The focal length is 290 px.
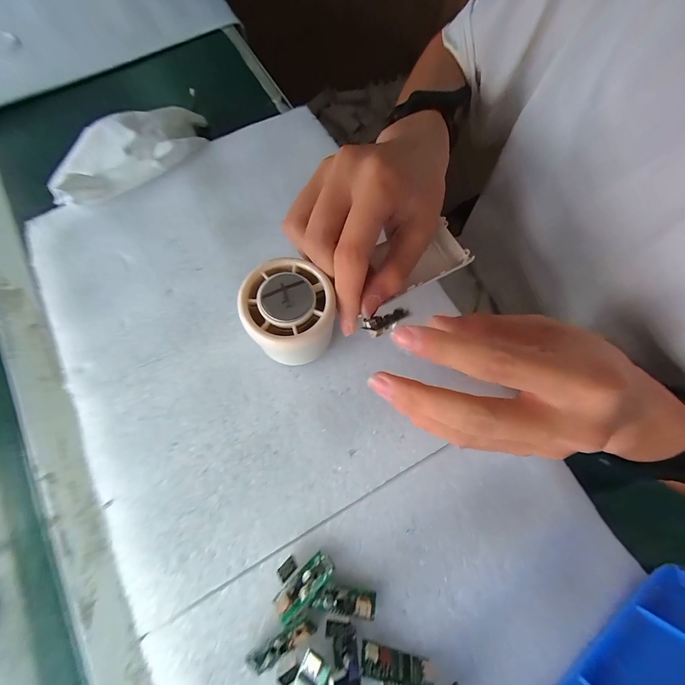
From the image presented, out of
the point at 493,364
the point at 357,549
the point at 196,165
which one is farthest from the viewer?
the point at 196,165

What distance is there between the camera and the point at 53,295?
0.747 feet

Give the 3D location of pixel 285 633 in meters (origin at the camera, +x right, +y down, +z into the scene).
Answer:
(-0.031, 0.160, 0.161)

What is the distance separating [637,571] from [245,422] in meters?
0.259

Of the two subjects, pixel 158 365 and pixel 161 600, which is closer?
pixel 161 600

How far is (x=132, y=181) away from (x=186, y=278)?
0.115 meters

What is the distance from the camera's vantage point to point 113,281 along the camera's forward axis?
0.230 m

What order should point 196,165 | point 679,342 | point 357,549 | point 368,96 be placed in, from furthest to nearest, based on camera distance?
point 368,96 → point 196,165 → point 679,342 → point 357,549

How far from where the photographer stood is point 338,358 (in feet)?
0.688

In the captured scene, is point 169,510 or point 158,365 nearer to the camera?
point 169,510

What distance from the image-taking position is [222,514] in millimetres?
182

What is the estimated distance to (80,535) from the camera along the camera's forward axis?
207 millimetres

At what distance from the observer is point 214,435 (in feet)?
0.641

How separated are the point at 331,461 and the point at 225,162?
0.906 feet

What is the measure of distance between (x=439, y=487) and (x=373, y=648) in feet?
0.297

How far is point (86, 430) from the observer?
0.651ft

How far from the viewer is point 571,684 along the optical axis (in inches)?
6.19

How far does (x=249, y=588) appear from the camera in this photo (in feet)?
0.559

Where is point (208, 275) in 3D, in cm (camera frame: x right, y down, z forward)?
(-10.6, -5.3, 23.1)

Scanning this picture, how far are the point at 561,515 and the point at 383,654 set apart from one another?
0.436ft

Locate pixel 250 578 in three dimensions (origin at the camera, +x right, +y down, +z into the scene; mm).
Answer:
(-54, 139, 172)

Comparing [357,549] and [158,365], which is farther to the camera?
[158,365]

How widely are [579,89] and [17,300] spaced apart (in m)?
0.479
